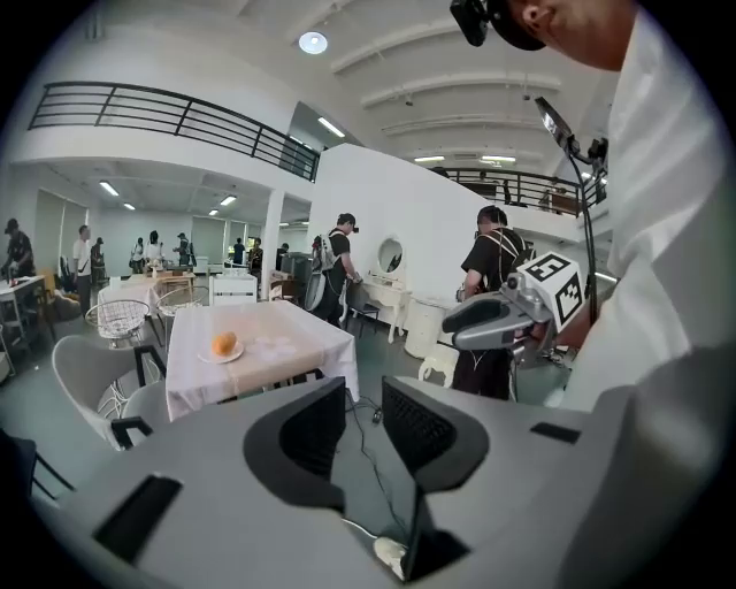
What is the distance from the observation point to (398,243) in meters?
2.784

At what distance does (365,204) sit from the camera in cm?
307.2

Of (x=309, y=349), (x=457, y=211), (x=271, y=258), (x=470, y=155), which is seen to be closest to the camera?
(x=309, y=349)

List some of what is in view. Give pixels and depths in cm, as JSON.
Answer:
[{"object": "food", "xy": [224, 342], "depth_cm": 44.1}]

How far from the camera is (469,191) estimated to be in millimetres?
2097

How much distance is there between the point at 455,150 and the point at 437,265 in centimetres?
640.6

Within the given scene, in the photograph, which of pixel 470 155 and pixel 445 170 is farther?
pixel 470 155

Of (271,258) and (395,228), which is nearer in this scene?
(395,228)

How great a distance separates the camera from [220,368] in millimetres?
397

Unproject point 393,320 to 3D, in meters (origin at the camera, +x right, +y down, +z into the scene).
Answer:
(0.382, 0.395, 2.513)

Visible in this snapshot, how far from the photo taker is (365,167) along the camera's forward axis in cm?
299.5

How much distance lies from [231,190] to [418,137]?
22.454 ft

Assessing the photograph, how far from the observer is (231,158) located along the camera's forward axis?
2.187 m

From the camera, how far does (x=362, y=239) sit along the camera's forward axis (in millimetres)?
3171

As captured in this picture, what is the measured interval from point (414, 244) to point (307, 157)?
359.0 cm

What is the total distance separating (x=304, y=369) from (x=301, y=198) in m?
4.246

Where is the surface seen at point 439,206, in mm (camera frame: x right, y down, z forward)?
(1093, -1326, 2365)

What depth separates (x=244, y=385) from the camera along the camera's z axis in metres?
0.408
